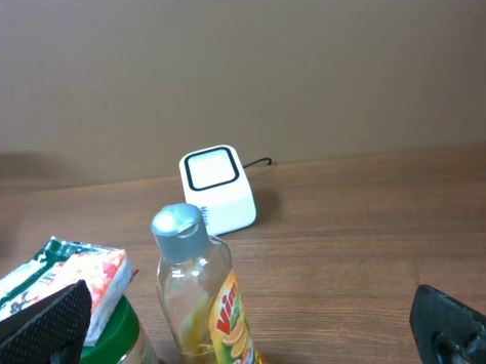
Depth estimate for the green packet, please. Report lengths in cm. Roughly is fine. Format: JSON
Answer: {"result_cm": 25}
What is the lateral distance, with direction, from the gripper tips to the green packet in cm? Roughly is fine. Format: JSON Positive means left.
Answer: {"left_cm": 18}
